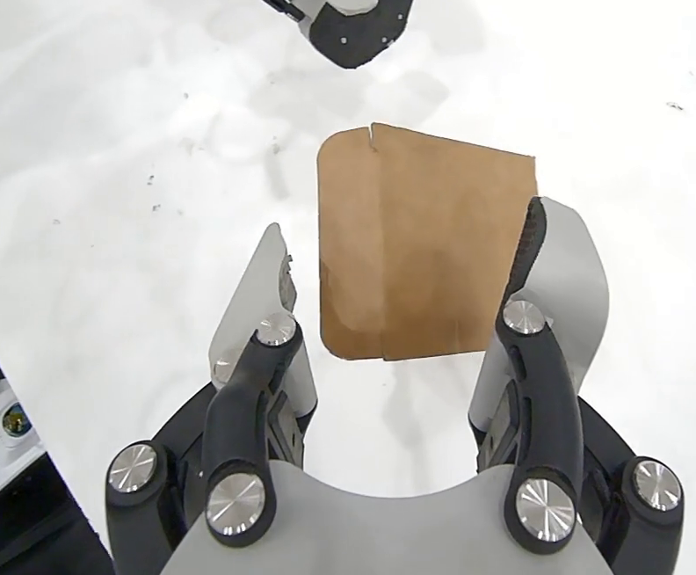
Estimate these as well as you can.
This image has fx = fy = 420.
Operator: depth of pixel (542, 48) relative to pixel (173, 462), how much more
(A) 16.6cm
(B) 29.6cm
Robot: (A)
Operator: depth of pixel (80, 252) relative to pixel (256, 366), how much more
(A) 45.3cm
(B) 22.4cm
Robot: (B)
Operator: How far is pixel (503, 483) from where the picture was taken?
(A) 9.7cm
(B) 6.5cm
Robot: (B)
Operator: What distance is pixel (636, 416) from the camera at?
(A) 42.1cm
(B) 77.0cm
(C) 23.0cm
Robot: (C)
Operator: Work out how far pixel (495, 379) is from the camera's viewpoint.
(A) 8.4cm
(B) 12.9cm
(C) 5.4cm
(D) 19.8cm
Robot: (A)
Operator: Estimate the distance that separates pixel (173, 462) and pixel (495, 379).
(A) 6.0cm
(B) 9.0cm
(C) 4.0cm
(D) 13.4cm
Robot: (A)
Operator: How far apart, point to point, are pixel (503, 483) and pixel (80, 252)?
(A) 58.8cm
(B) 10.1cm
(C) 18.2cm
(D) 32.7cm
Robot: (D)
